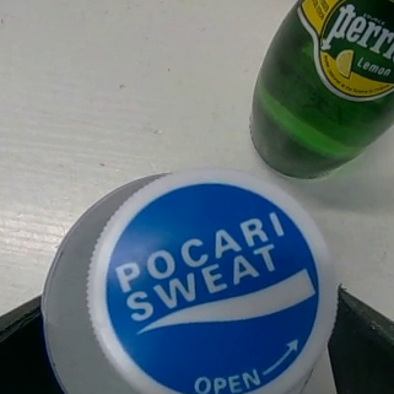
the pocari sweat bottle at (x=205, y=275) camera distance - 8.9 centimeters
